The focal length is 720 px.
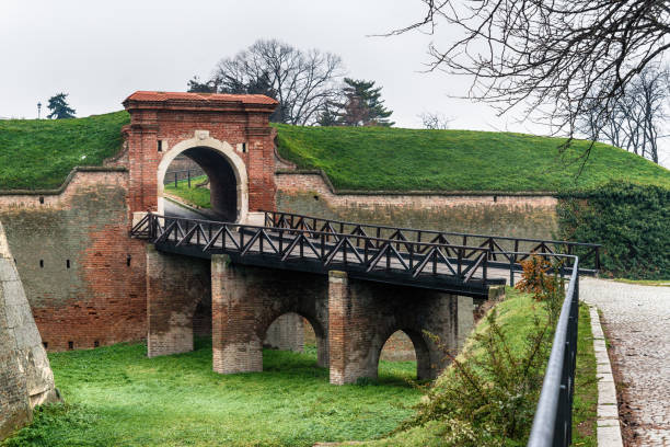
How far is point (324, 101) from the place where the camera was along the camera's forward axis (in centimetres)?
5206

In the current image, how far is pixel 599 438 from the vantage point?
17.6 feet

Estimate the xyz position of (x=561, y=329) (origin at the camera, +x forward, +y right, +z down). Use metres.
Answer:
(3.83, 1.20, 0.56)

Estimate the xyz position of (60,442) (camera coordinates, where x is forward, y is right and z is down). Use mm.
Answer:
(12383, -4721, 3760)

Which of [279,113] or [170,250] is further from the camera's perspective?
[279,113]

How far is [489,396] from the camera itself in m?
6.47

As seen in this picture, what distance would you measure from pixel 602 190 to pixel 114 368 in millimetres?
18269

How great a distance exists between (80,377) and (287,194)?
29.4 ft

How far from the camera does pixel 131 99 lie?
71.7ft

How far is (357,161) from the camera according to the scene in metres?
27.1

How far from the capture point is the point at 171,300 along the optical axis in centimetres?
2141

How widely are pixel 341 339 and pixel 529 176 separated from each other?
1430 centimetres

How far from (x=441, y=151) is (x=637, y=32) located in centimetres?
2019

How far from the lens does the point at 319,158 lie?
26.3 meters

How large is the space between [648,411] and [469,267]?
801 centimetres

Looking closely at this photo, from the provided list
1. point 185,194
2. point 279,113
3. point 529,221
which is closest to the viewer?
point 529,221

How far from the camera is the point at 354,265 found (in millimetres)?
15859

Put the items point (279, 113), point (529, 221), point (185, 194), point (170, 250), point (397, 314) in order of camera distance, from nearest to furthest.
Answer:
point (397, 314) < point (170, 250) < point (529, 221) < point (185, 194) < point (279, 113)

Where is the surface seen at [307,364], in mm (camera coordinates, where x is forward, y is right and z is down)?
(20062, -779, 3924)

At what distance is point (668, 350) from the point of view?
8672 millimetres

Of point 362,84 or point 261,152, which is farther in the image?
point 362,84

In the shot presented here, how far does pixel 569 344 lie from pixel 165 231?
55.3 ft
